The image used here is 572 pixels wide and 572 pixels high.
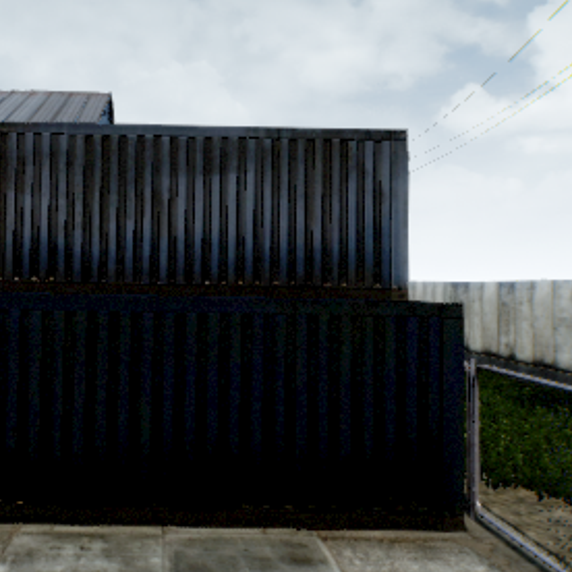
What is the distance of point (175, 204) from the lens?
11.4 m

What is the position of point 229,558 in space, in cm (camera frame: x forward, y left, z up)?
(796, 74, -316)

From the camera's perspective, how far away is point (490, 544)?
30.1 feet

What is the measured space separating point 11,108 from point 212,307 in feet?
123

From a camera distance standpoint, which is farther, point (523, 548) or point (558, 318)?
point (558, 318)

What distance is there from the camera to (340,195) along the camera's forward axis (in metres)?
11.9

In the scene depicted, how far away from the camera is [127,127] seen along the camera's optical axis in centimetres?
1116

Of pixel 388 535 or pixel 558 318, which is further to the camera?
pixel 558 318

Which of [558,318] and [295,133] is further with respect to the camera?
[558,318]

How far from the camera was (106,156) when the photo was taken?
11.1 meters

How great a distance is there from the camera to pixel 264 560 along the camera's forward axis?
7992mm

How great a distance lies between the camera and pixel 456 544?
9.06 m

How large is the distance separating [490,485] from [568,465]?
1.36 meters

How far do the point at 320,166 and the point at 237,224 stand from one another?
70.1 inches

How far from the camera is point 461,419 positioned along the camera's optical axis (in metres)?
9.51

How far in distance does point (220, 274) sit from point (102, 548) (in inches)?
198

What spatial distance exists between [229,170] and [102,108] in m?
33.7

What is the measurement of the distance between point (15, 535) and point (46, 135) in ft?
21.3

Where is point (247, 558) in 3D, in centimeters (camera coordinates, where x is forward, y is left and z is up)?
(800, 53, -316)

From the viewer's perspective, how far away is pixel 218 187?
37.7 ft

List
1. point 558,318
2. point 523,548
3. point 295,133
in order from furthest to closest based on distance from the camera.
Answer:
1. point 558,318
2. point 295,133
3. point 523,548

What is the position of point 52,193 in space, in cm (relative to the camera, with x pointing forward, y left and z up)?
(1095, 410, 163)

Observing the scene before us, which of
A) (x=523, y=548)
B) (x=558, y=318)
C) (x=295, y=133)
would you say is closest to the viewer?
(x=523, y=548)
